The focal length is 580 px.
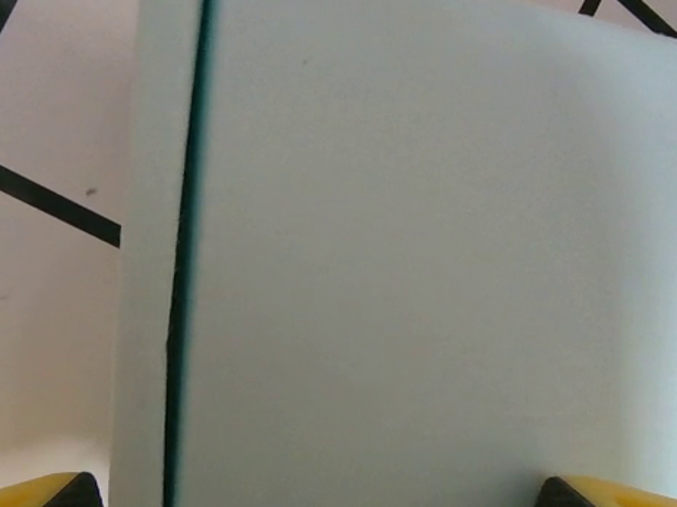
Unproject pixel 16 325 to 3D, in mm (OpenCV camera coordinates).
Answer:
(-58, 13, 100)

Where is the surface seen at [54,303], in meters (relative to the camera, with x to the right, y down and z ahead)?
(-0.051, 0.009, 0.102)

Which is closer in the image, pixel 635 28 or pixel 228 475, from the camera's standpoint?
pixel 228 475

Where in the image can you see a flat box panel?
(432,260)

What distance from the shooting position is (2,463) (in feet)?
0.329

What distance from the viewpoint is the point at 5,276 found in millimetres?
99

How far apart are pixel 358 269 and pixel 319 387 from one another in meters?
0.019

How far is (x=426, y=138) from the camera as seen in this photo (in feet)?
0.319

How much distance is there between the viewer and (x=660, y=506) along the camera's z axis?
0.077 metres

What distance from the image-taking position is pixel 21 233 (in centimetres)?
9.9

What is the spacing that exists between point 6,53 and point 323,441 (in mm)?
83

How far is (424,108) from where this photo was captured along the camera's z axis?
0.322 ft

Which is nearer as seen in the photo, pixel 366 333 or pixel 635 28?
pixel 366 333

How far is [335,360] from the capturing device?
8.4 centimetres

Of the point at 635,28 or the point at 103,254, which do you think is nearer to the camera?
the point at 103,254

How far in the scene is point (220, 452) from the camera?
0.077 metres
